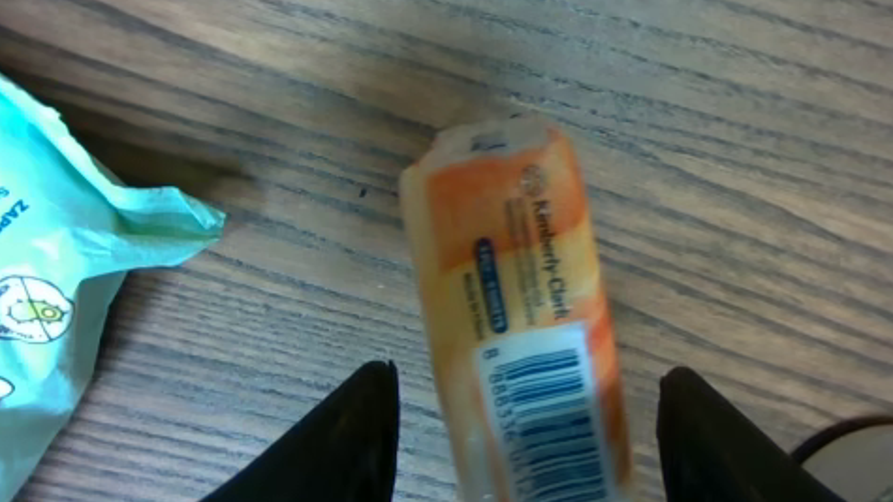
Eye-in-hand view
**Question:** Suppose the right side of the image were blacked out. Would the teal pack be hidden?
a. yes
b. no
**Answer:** b.

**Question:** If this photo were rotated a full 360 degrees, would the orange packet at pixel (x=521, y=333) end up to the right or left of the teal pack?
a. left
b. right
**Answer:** b.

